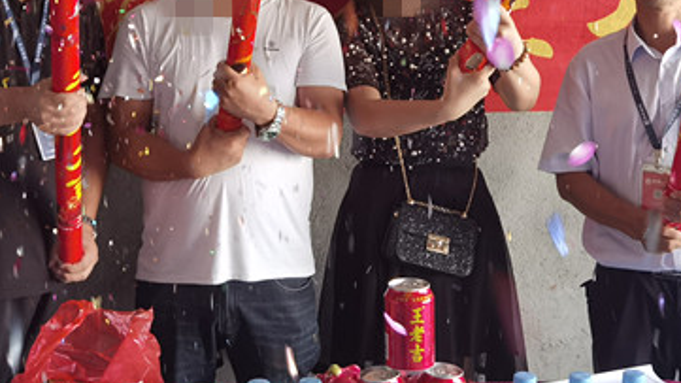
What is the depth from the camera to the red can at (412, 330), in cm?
154.1
